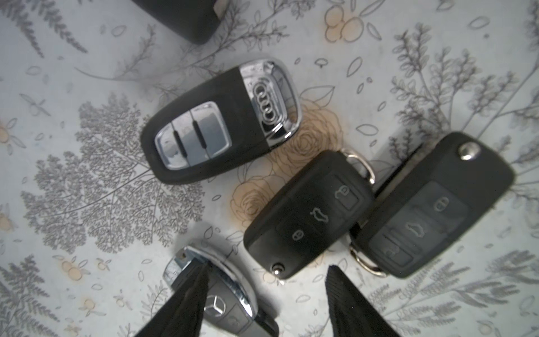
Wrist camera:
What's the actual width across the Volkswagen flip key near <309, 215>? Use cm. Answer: 3.4 cm
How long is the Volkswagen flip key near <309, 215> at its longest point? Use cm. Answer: I'd put the Volkswagen flip key near <309, 215> at 6.3 cm.
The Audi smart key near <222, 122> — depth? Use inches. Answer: The depth is 3.4 in.
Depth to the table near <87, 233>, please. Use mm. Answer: Roughly 126 mm from the viewpoint.
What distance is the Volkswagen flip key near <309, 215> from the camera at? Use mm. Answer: Close to 86 mm.
